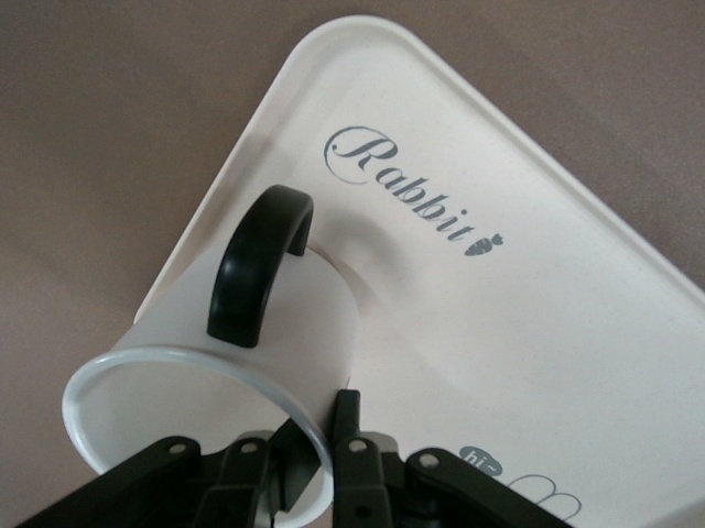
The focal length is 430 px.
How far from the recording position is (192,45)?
179mm

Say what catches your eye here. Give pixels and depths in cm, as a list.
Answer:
- cup (227, 367): 11.4 cm

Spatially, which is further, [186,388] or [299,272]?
[186,388]

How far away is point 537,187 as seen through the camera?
6.92 inches

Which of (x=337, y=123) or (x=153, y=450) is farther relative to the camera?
(x=337, y=123)

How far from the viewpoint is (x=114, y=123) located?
0.652ft

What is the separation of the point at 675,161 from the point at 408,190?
0.342 feet

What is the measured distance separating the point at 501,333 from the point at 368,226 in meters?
0.08

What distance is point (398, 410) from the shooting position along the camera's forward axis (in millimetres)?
235

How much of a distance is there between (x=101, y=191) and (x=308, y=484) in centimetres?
17.4

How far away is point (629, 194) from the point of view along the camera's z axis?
0.17 m

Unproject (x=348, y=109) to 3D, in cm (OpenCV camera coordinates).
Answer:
(-0.3, -6.6, 17.6)

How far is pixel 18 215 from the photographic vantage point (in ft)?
0.75

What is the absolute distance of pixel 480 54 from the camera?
162 mm

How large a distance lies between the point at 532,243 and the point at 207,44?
16.2 cm

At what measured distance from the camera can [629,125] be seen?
0.16 metres

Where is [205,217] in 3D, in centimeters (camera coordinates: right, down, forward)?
(-7.1, -2.4, 20.1)

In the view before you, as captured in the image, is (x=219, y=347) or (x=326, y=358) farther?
(x=326, y=358)
